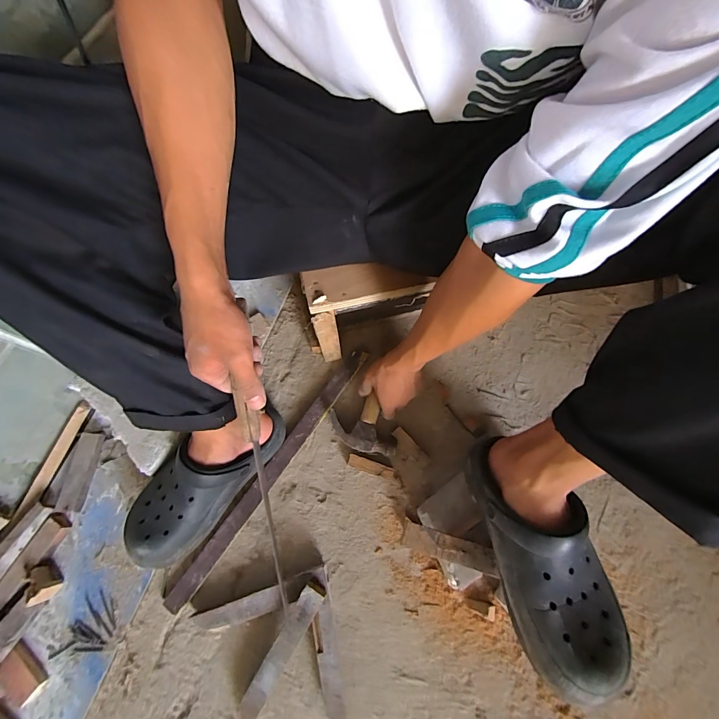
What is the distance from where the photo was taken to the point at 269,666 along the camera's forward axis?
0.468 meters

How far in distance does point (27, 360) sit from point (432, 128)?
2.197 feet

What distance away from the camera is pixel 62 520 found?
533 mm

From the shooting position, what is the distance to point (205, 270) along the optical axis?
0.977ft

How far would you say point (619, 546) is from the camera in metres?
0.558

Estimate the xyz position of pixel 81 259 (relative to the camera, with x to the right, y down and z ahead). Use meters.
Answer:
(-0.278, -0.100, 0.345)

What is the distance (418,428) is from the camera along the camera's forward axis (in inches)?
23.99

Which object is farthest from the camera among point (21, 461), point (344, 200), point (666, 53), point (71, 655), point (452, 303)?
point (21, 461)

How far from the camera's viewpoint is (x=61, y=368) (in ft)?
1.885

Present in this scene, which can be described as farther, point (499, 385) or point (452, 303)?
point (499, 385)

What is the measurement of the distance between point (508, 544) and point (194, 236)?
0.458 metres

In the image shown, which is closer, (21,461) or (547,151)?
(547,151)

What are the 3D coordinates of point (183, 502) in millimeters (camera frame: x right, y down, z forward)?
(-249, 203, 486)

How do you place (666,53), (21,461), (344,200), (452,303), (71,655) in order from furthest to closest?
1. (21,461)
2. (71,655)
3. (344,200)
4. (452,303)
5. (666,53)

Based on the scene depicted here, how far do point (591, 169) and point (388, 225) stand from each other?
0.203 meters

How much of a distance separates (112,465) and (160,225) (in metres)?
0.439

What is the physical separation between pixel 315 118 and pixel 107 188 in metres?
0.200

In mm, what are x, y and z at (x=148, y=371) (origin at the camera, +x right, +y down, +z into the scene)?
(-255, 15, 416)

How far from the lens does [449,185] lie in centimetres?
32.2

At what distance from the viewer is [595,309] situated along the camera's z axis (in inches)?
27.56

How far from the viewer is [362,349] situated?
0.652m

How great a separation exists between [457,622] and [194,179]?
65.7 cm

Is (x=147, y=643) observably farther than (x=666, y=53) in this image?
Yes
